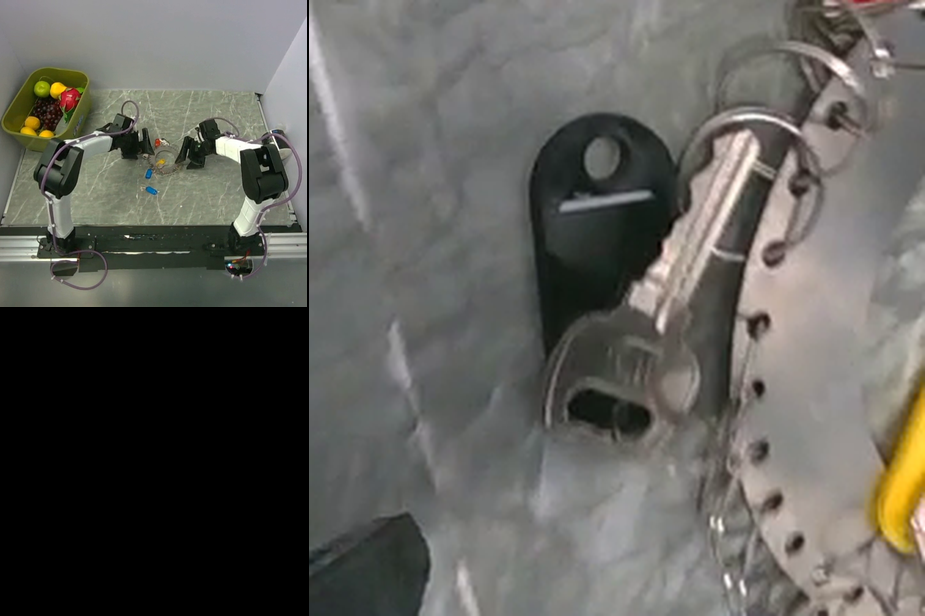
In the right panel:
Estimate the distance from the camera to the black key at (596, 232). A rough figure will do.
15 cm or so.
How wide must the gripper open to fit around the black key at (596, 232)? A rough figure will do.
Approximately 2 cm.
